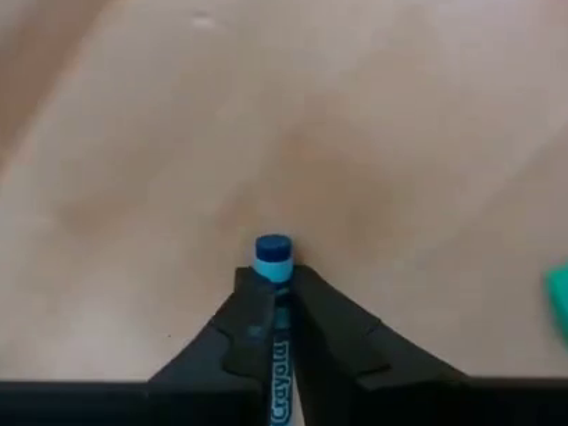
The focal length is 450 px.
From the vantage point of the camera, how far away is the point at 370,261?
0.341 feet

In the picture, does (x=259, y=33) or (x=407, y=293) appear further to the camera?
(x=407, y=293)

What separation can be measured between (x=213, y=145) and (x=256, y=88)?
14mm

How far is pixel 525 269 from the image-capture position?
10.8 cm

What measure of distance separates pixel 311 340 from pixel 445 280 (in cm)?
4.3

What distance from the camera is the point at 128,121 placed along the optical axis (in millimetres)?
88

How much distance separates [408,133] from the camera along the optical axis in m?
0.094

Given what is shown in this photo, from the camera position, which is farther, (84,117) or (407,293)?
(407,293)

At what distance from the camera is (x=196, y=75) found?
86mm

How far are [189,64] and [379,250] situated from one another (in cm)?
5.7

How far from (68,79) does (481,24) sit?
79mm

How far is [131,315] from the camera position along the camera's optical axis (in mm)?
105

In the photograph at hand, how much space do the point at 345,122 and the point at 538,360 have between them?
7.9 cm

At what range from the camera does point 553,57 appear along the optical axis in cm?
9.0

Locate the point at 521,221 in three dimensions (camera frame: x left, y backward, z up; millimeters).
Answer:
(-51, -103, -2)

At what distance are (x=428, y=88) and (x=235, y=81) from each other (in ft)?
0.124

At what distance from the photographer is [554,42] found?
3.52 inches

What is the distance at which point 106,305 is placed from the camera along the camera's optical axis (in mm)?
103

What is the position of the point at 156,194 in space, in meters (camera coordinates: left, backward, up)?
(0.027, -0.094, 0.004)

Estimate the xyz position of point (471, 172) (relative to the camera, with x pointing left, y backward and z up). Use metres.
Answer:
(-0.039, -0.098, 0.008)
